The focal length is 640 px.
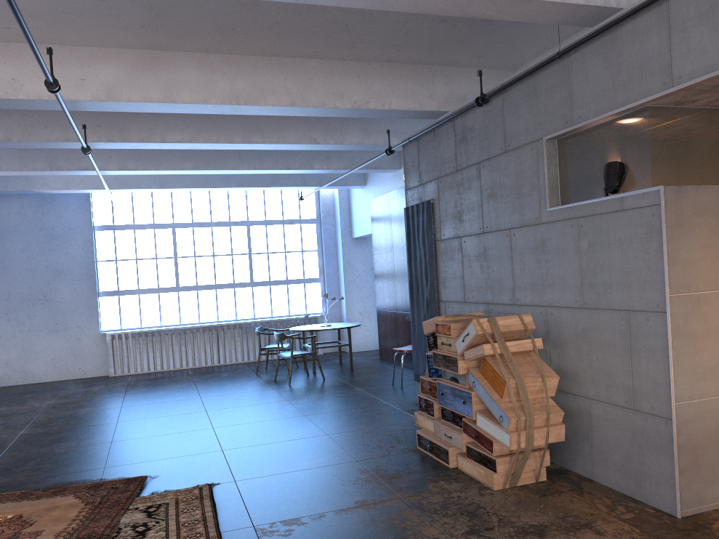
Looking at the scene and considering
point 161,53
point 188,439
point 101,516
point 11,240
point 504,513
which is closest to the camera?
point 504,513

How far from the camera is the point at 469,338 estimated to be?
5.01m

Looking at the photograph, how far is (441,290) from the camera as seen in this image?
24.1ft

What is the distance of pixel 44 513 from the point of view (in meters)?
4.95

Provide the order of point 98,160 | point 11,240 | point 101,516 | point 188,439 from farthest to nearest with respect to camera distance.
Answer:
point 11,240
point 98,160
point 188,439
point 101,516

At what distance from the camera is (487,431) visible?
4.91 meters

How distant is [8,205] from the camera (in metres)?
12.6

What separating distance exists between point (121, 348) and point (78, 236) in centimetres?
235

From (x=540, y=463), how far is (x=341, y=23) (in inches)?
163

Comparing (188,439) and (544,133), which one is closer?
(544,133)

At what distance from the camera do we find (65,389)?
11.5 metres

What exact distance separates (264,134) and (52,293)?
22.1 ft

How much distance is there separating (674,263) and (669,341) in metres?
0.50

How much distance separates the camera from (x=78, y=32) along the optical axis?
580 cm

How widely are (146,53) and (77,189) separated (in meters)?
5.92

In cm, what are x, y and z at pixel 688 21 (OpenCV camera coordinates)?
(195, -147, 378)

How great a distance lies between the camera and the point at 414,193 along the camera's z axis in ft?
26.1

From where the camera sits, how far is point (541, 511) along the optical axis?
4.31 metres

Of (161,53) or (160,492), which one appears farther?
(161,53)

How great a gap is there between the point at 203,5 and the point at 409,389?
5.78m

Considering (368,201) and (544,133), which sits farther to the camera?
(368,201)

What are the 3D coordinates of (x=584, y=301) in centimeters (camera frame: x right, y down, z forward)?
(172, 24, 484)

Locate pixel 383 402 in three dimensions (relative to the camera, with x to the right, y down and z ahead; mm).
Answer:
(317, 1747, 8376)
